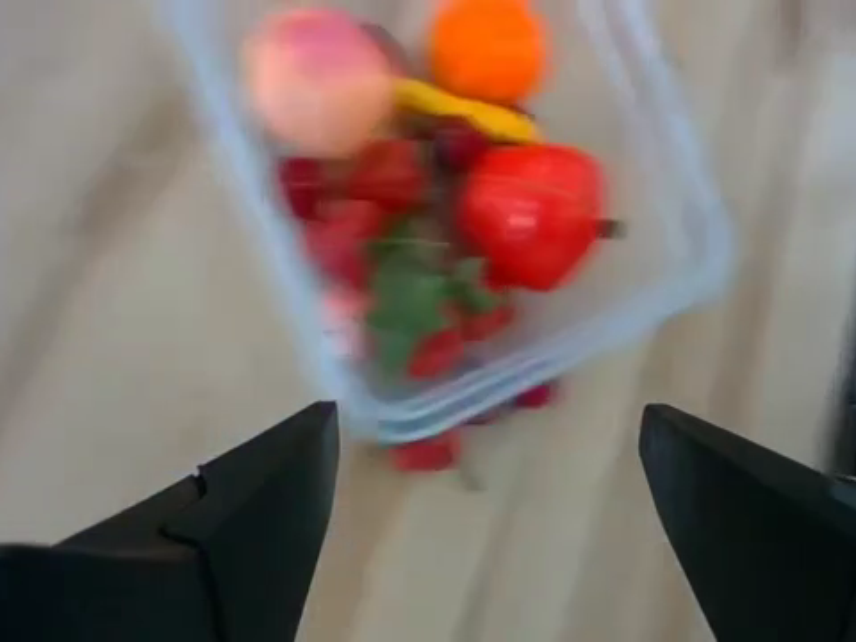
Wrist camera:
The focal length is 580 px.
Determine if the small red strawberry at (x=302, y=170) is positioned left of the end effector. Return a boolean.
true
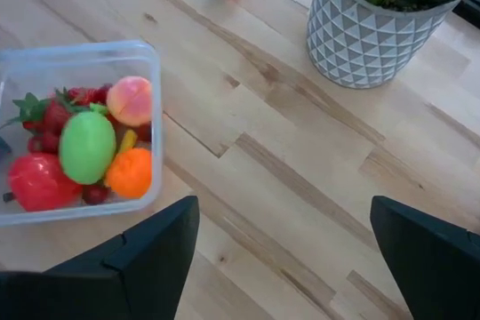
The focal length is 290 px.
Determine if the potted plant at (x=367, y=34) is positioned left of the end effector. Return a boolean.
false
